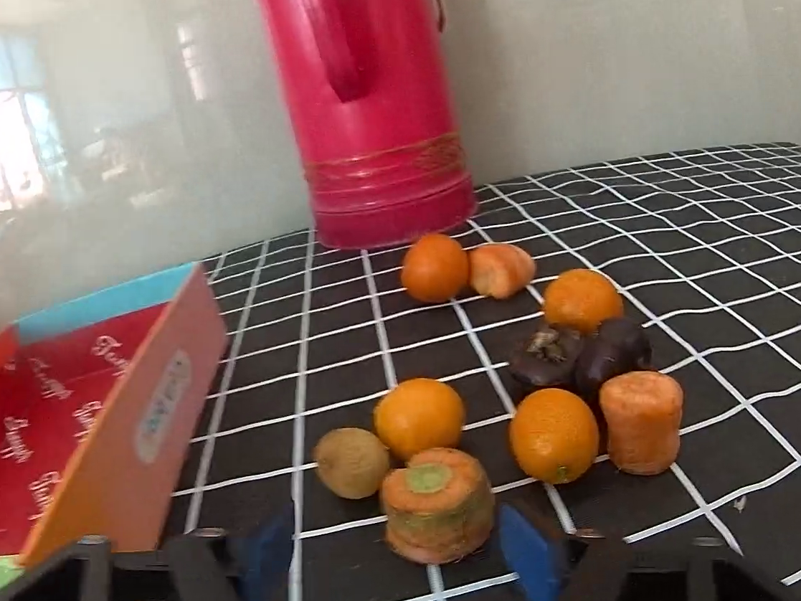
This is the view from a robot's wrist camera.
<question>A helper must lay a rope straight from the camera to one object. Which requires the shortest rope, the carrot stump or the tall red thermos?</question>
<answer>the carrot stump</answer>
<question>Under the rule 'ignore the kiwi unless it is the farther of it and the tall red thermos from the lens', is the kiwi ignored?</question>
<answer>yes</answer>
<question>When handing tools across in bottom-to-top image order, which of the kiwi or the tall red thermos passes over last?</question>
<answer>the tall red thermos</answer>
